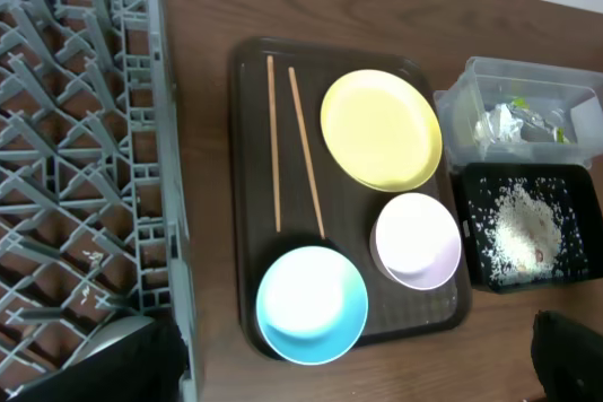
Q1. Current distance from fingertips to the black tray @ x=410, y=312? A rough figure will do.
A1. 397 millimetres.

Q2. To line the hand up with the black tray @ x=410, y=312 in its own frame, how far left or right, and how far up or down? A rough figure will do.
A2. Right 76 millimetres; down 260 millimetres.

